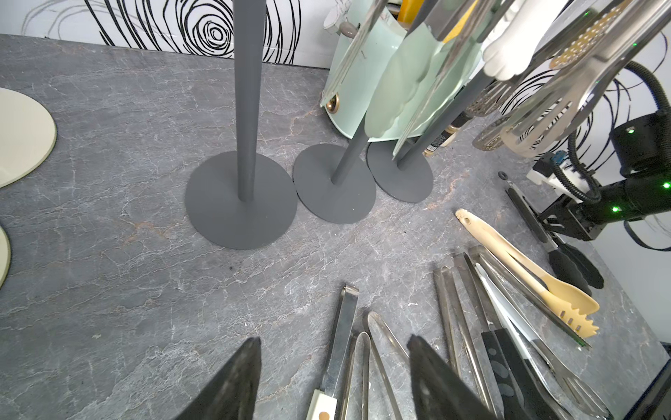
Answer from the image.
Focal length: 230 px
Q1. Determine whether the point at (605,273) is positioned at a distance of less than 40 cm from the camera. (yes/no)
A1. no

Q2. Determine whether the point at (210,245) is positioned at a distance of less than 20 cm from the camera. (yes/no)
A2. no

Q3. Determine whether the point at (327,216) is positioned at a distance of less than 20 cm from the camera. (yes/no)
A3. no

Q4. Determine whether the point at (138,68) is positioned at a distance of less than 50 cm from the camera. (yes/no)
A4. yes

